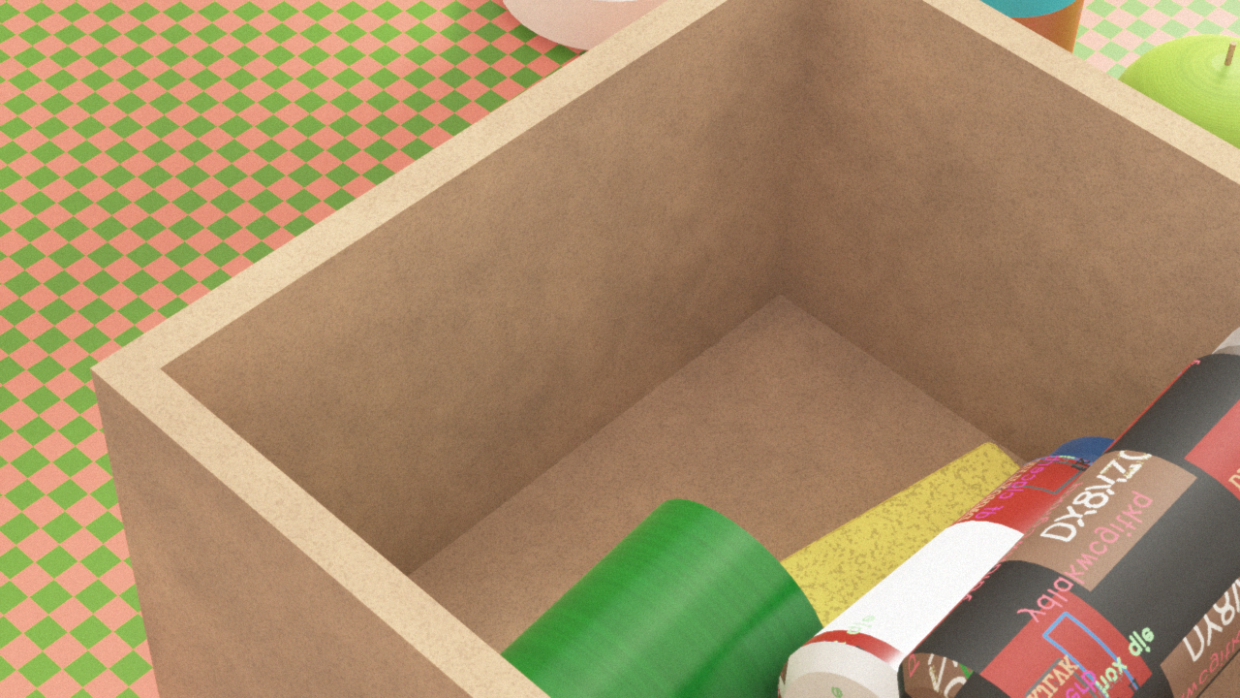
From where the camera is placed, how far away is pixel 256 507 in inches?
23.19

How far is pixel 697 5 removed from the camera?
0.734m

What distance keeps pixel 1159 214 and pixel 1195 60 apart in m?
0.179

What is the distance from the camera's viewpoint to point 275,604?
61.4 cm

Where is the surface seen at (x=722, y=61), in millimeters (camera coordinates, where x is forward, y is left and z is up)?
(754, -34, 94)

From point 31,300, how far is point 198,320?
0.263 m

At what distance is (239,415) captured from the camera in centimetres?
66.0

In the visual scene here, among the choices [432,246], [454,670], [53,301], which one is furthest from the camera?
[53,301]

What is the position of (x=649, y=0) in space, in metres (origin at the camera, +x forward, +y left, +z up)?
(0.959, -0.012, 0.145)

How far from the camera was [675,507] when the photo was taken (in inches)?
26.86

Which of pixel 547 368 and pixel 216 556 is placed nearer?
pixel 216 556

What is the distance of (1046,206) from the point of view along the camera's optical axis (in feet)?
2.454

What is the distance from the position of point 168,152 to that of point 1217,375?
47.4 centimetres

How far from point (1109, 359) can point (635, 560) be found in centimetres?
19.5

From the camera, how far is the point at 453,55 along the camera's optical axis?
978mm

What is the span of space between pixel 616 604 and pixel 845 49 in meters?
0.227

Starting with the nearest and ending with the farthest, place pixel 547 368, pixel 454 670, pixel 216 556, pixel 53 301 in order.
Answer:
pixel 454 670 < pixel 216 556 < pixel 547 368 < pixel 53 301

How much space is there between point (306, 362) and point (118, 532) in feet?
0.536

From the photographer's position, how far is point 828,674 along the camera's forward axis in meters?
0.630

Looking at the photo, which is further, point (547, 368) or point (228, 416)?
point (547, 368)

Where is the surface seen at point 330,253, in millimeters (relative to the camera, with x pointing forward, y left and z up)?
(653, 82, 27)

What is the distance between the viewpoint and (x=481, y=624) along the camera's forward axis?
2.529 ft
